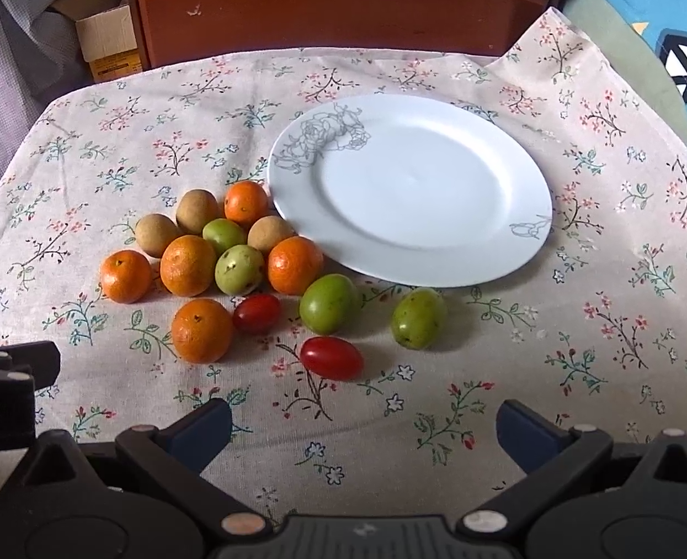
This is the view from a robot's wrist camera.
depth from camera for the empty white plate at pixel <414, 195>
Answer in cm. The empty white plate at pixel <414, 195> sits about 28.3 cm away.
Which one is closer to the lens, the point at <59, 537> or the floral tablecloth at pixel <618, 322>, in this image? The point at <59, 537>, by the look of it.
What's the distance from my viewpoint to the point at <568, 28> (cm)? Roughly 30.1 cm.
Which object lies further away from the lens, the point at <130, 93> or the point at <51, 367>? The point at <130, 93>, it's more distant.
Give an estimate of the distance between the point at <185, 199> and the empty white plate at pixel <414, 195>. Answer in cm. Somewhere around 15.5 cm.
What depth does the camera see the point at <600, 196> at (cm)? About 30.4 cm from the camera.
